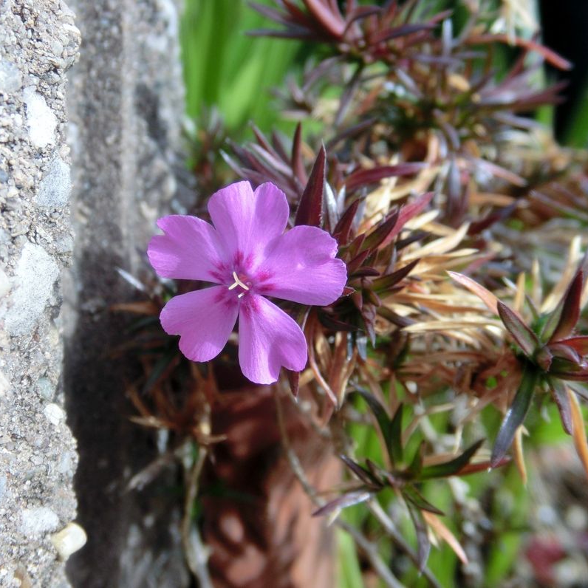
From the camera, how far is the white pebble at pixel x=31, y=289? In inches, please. approximately 3.4 in
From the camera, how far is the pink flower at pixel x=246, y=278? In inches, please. approximately 3.4 in
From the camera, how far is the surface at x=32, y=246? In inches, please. approximately 3.4 in
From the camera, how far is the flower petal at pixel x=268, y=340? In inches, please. approximately 3.4 in
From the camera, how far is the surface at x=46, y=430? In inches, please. approximately 3.6 in
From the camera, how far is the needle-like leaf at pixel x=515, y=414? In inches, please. approximately 3.7 in
